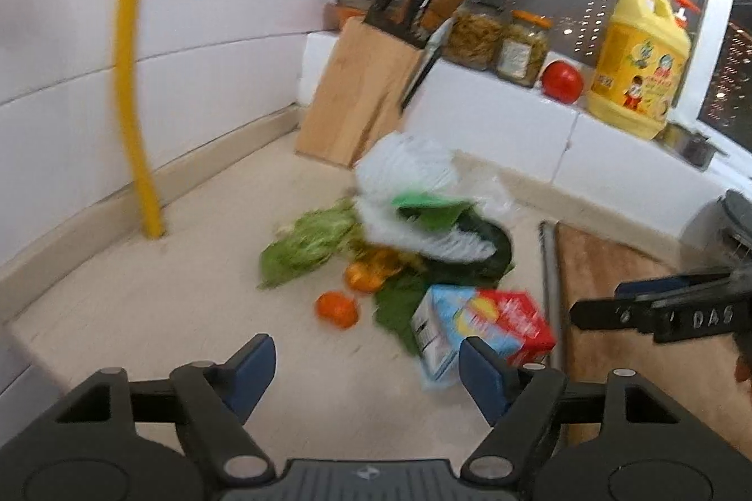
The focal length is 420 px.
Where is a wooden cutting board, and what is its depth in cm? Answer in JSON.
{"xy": [596, 268], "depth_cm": 46.3}
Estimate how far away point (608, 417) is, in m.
0.068
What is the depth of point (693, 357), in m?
0.356
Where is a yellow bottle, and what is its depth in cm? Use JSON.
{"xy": [638, 65], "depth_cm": 46.9}
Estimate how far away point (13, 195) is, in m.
0.245
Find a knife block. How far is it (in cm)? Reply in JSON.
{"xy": [364, 93], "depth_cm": 53.4}
